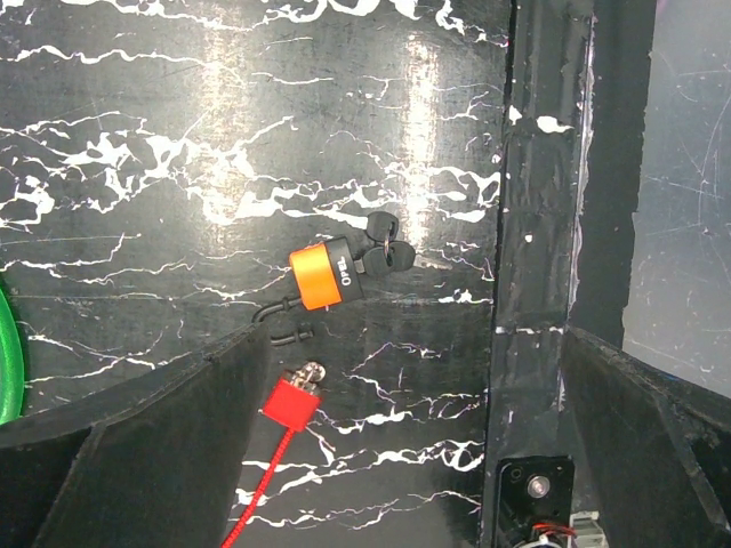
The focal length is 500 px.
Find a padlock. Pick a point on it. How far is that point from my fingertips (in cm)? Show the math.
Where the fingertips would meet: pixel (412, 337), depth ≈ 14.9 cm
Padlock: pixel (323, 267), depth ≈ 34.1 cm
Forward = object depth - fingertip depth = 34.1 - 14.9 = 19.2 cm
Right of the fingertips ≈ -6.4 cm
Down from the fingertips ≈ -2.5 cm
Total distance = sqrt(forward^2 + right^2 + down^2) = sqrt(19.2^2 + (-6.4)^2 + (-2.5)^2) = 20.4 cm
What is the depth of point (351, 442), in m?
0.386
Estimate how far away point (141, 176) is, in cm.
32.8
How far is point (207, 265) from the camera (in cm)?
34.5
